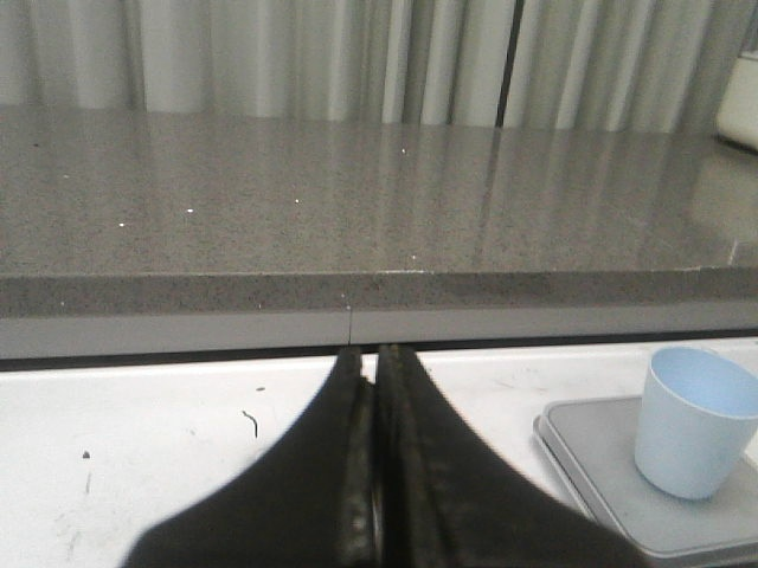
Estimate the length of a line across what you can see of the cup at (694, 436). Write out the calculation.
Real size ≈ 10.2 cm
Edges: (684, 497), (710, 351)
Apparent size = √((710 − 684)² + (497 − 351)²) = 148 px
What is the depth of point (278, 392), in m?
0.528
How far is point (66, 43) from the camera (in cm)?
100.3
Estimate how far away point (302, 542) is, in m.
0.055
